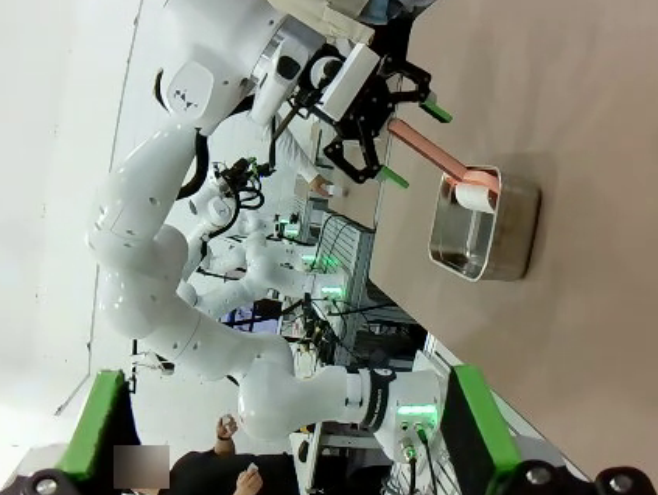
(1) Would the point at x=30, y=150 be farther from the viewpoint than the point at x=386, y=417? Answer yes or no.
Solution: yes
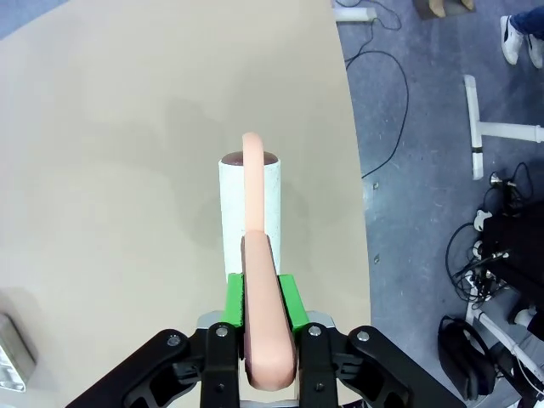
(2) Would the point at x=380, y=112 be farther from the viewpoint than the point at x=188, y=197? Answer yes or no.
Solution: yes
